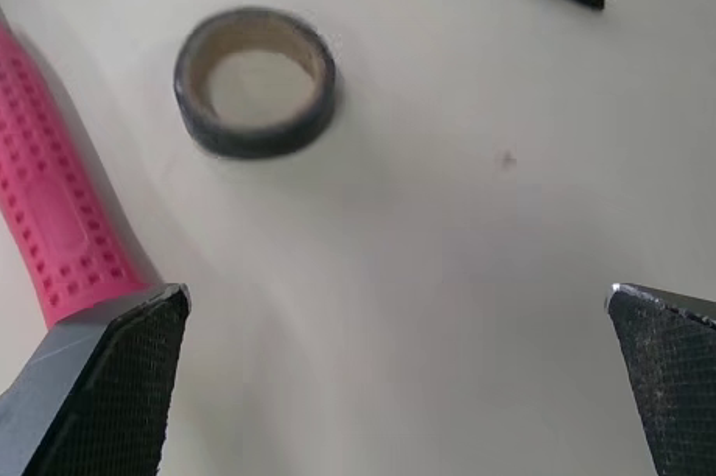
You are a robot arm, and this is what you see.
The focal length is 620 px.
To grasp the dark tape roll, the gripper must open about 4cm.
